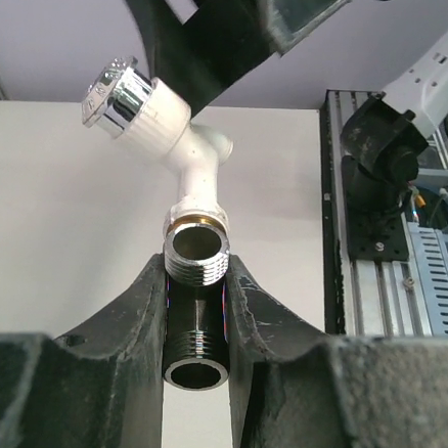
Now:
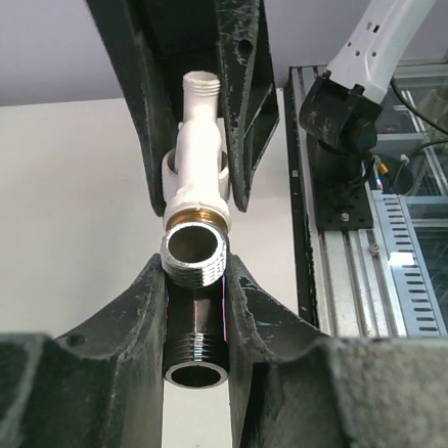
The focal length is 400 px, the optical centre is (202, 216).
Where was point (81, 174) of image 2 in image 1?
[107, 176]
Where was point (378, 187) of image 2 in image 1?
[415, 220]
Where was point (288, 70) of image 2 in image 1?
[326, 92]
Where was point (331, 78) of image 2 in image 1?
[384, 99]
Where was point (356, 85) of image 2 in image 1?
[408, 110]
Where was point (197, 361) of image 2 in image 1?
moved
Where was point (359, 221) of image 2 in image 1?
[394, 252]
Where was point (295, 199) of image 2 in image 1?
[326, 224]
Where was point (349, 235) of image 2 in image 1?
[382, 266]
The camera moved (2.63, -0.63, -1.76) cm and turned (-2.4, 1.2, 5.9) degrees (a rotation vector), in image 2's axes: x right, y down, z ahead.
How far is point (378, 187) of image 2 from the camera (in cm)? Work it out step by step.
Match in image 1: (415, 220)
Lens distortion: small
Corrected for the turn = (415, 220) rotated by (2.4, -1.2, -5.9) degrees = (403, 182)
Disparity in x = 403 - 378 = 25 px
Pixels from centre = 403 - 202 = 201 px
Depth = (focal length · move right - pixels from centre · move ahead) / disparity = (400 · 2.63 - 201 · (-1.76)) / 25 = (1052 - (-353.76)) / 25 = 1405.76 / 25 = 56.2 cm
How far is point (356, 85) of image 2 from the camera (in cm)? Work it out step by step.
Match in image 1: (408, 110)
Lens distortion: small
Corrected for the turn = (408, 110) rotated by (2.4, -1.2, -5.9) degrees = (387, 73)
Disparity in x = 387 - 356 = 31 px
Pixels from centre = 387 - 202 = 185 px
Depth = (focal length · move right - pixels from centre · move ahead) / disparity = (400 · 2.63 - 185 · (-1.76)) / 31 = (1052 - (-325.6)) / 31 = 1377.6 / 31 = 44.4 cm
